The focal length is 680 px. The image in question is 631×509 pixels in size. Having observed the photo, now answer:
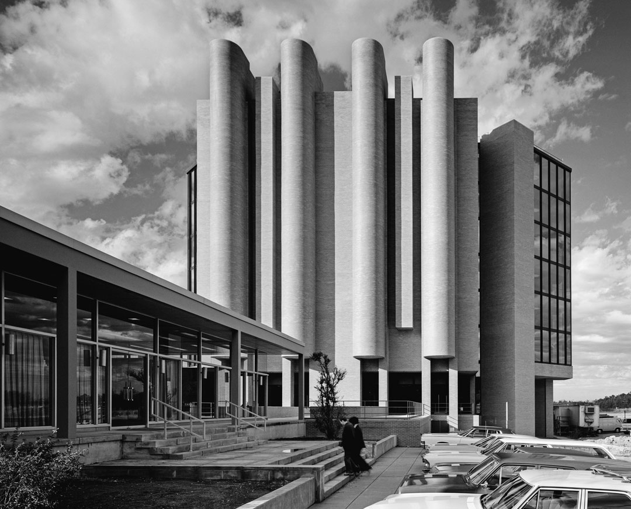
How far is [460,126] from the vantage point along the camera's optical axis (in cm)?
5488

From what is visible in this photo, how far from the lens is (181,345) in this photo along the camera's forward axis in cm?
2534

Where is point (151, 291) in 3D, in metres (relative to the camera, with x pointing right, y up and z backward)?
(-4.31, -0.98, -17.92)

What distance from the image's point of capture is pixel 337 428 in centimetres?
3092

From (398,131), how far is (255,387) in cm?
2718

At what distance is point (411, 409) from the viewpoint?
5028 centimetres

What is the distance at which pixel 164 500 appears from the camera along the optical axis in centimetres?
1109

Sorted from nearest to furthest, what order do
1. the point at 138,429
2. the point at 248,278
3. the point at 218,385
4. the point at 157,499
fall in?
the point at 157,499
the point at 138,429
the point at 218,385
the point at 248,278

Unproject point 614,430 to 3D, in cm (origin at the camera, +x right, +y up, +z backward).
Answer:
(3104, -1832, -7106)

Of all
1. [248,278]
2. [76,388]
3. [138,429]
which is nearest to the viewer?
[76,388]

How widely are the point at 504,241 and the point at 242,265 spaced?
2147 centimetres

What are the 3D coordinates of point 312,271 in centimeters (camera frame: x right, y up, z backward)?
(-20, -129, -5216)

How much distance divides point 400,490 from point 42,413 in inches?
365

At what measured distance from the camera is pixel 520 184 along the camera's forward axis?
56.0 metres

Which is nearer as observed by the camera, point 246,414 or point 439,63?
point 246,414

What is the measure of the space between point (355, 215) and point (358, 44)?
13.7 metres

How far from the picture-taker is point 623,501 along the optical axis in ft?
24.2

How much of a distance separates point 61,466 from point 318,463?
9.68 meters

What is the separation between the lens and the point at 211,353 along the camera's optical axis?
29.4 meters

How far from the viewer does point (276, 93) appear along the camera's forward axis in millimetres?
55375

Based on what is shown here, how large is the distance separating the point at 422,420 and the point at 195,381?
691 inches

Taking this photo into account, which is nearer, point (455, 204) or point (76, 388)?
point (76, 388)
